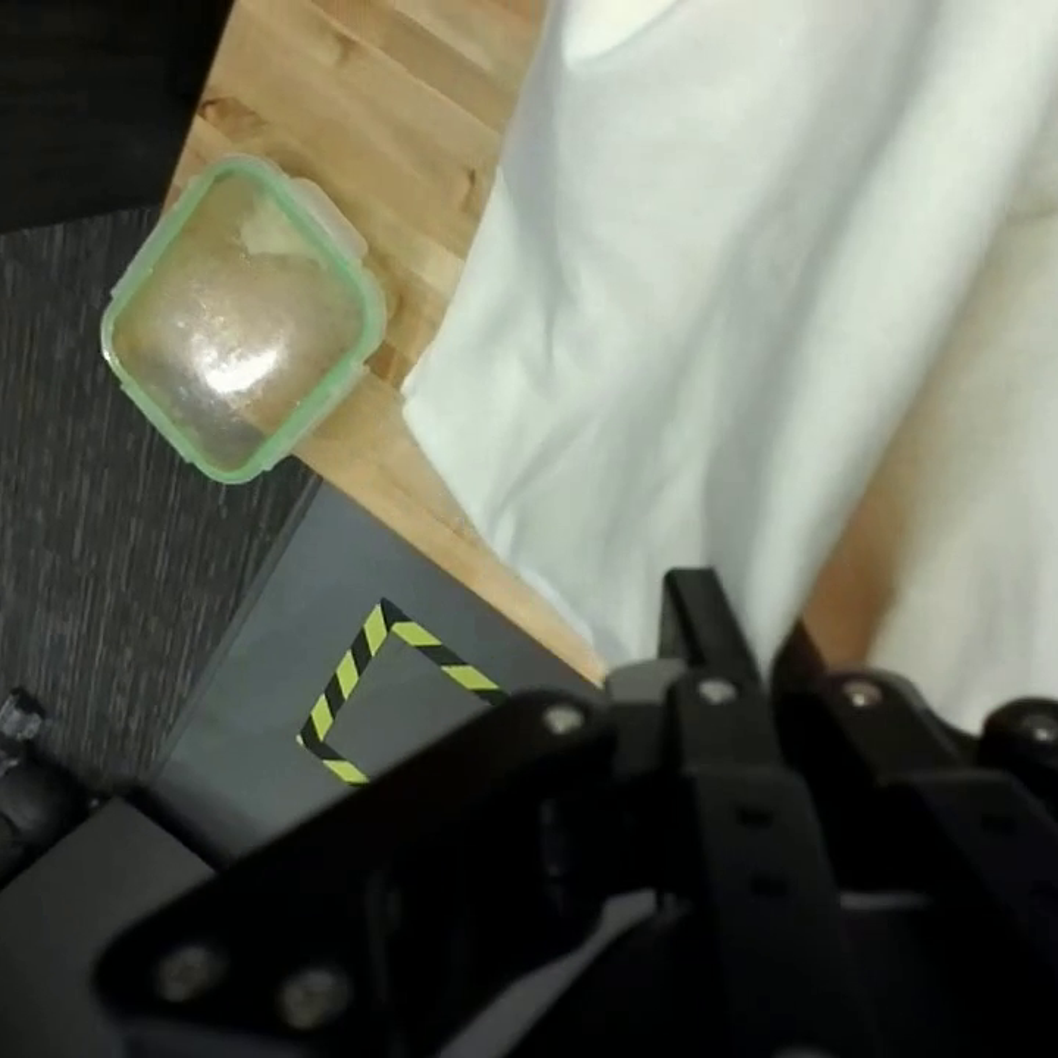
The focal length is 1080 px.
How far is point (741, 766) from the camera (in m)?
0.11
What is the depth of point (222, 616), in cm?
232.0
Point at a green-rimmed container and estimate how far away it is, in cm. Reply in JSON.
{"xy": [244, 318], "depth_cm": 73.2}
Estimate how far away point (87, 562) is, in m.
2.41
